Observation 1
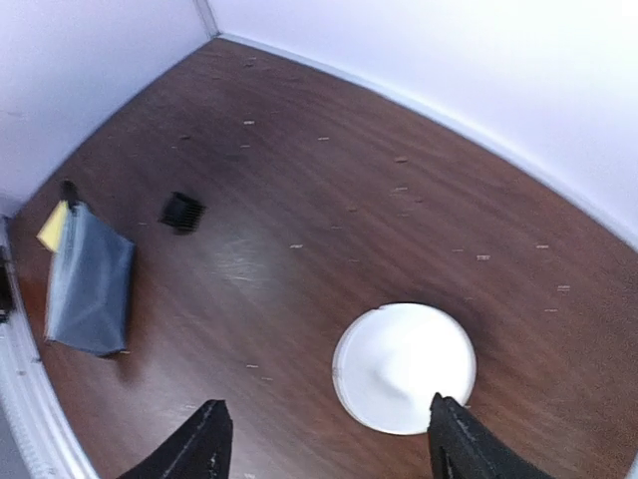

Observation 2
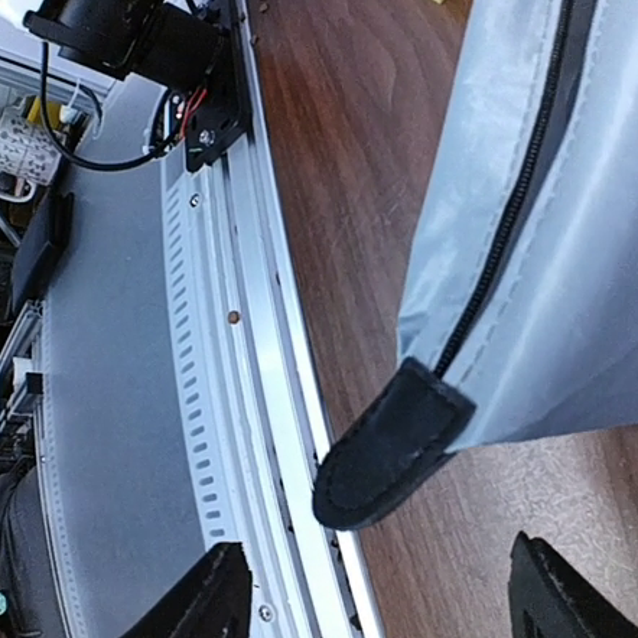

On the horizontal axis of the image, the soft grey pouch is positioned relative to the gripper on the right.
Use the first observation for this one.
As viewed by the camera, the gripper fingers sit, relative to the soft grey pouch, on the right.
